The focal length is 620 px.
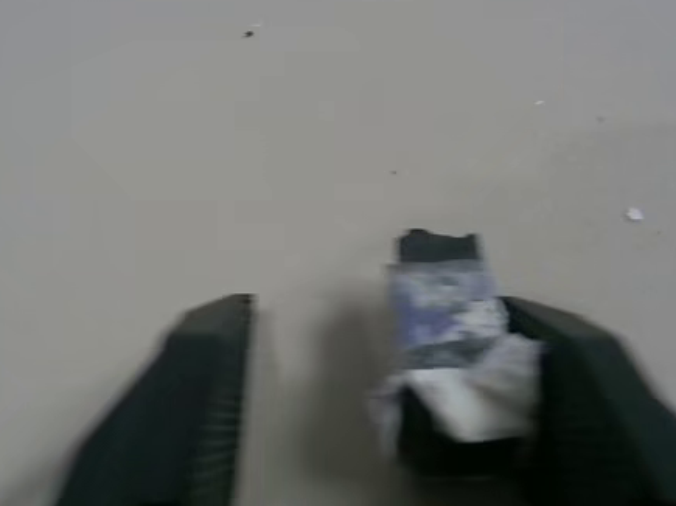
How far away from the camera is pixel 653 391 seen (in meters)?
0.068

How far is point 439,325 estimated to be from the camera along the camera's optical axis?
8.5 centimetres

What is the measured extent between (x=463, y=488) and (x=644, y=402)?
1.11 inches

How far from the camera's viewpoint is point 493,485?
0.273 ft

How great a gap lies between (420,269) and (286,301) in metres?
0.031

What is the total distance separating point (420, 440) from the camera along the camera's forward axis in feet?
0.263

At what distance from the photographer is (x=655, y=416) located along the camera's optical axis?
66 mm

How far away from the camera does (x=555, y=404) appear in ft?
0.251

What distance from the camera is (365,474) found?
0.087 m

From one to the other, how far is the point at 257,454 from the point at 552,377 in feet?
0.148

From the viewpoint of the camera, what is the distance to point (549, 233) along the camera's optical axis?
12.7cm

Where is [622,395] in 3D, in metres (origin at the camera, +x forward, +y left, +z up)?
(0.067, -0.031, -0.016)

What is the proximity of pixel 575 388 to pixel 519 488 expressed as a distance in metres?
0.021

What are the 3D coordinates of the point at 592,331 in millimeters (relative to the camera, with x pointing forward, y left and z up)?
(78, -33, -10)

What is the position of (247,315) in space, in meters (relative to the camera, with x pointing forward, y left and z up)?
(0.093, 0.014, -0.010)

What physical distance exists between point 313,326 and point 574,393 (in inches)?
1.99

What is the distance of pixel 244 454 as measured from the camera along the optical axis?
9.3 centimetres
